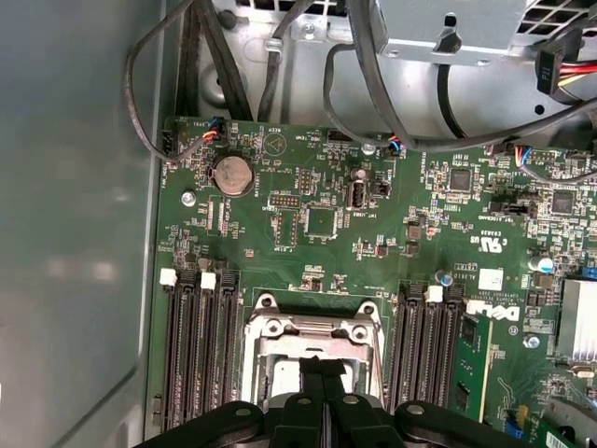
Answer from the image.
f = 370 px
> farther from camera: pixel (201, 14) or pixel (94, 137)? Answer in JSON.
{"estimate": "pixel (201, 14)"}
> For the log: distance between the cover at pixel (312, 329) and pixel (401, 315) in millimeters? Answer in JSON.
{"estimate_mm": 49}
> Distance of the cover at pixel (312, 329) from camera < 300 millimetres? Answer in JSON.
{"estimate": true}
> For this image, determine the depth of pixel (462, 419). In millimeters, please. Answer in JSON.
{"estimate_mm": 100}
